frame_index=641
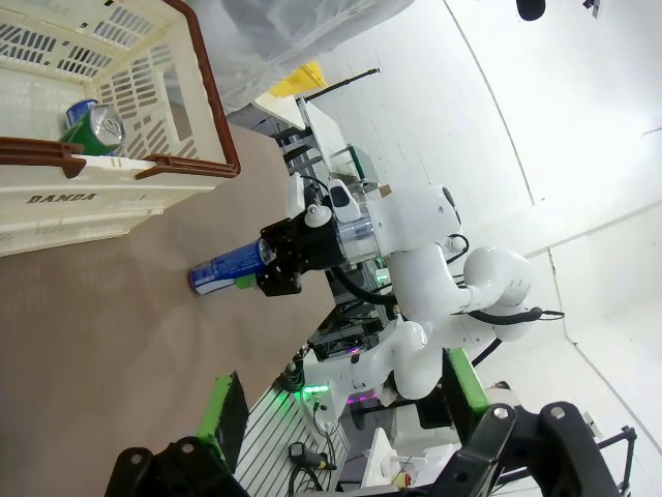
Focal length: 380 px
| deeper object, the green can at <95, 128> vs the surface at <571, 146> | The surface at <571, 146>. |
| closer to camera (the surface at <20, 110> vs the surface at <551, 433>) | The surface at <551, 433>. |
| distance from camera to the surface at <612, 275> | 3.60 meters. |
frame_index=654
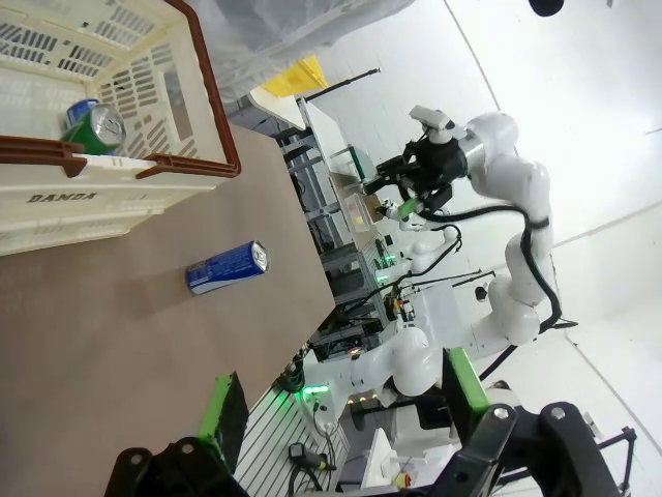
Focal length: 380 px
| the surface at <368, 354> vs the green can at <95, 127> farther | The surface at <368, 354>. |
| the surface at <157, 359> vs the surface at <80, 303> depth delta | 0.11 meters. |
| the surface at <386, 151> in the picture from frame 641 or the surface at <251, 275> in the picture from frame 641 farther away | The surface at <386, 151> in the picture from frame 641. |
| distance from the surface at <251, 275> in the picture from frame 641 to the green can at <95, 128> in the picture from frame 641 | 0.33 meters. |
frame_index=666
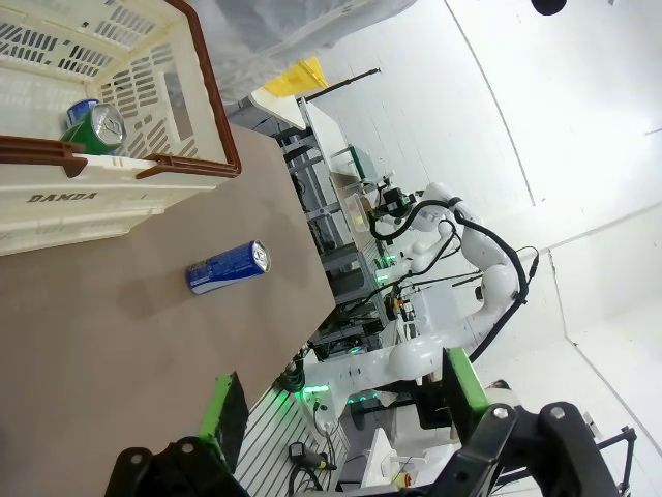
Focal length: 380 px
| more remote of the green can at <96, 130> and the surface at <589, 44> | The surface at <589, 44>. |
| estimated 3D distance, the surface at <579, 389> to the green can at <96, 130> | 4.12 meters. |
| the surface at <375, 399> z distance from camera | 3.15 meters. |
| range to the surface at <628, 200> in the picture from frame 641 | 3.32 meters. |
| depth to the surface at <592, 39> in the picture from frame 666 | 2.90 meters. |
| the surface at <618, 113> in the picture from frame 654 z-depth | 3.07 meters. |
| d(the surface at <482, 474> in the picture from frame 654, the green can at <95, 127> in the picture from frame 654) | 0.38 meters. |
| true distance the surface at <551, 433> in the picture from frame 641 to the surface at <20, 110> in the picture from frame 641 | 0.55 meters. |
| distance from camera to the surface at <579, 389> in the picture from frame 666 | 2.99 meters. |
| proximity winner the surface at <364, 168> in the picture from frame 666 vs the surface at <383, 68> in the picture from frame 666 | The surface at <364, 168> in the picture from frame 666. |
